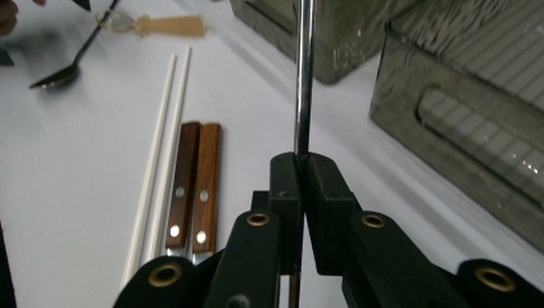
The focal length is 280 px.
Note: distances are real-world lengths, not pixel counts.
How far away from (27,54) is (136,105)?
0.191 m

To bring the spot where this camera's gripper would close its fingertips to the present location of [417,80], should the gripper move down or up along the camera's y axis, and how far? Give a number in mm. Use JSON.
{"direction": "up", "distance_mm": 45}

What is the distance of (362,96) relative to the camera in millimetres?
218

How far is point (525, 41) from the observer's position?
0.218 m

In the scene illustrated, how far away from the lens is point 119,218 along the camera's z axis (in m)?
0.198

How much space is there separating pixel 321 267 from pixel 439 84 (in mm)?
113

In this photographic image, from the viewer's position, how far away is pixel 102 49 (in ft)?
1.003

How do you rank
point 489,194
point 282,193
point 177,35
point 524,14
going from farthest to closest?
point 177,35, point 524,14, point 489,194, point 282,193

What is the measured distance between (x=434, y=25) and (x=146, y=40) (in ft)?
0.893

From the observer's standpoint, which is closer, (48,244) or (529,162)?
(529,162)

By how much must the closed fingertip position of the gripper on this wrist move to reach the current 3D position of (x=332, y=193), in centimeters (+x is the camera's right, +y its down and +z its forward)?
(0.7, 0.4, -4.0)

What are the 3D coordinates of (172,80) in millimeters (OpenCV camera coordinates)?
(-93, -69, 261)

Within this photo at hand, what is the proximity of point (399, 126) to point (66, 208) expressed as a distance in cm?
24.8

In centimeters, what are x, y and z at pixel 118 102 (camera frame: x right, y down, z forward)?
(-14.3, -4.8, 25.8)

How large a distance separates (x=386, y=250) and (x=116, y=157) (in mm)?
227

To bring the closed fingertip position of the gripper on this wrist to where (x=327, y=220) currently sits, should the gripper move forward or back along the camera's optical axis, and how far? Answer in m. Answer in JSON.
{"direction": "back", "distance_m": 0.040}

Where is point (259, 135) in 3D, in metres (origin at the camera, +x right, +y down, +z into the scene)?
(-0.009, -0.014, 0.215)

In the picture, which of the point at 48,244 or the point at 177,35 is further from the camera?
the point at 177,35

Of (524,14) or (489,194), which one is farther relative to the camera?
(524,14)

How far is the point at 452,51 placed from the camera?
8.89 inches

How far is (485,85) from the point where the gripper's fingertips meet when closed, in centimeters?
9.1

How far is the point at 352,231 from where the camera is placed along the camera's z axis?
0.066 meters

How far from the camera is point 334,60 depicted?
0.208 meters

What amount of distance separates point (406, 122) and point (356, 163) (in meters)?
0.041

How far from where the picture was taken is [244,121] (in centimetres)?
22.3

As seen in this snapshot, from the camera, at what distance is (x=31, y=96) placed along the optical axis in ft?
0.931

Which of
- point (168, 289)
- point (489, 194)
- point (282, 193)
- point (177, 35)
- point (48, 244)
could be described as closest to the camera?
point (168, 289)
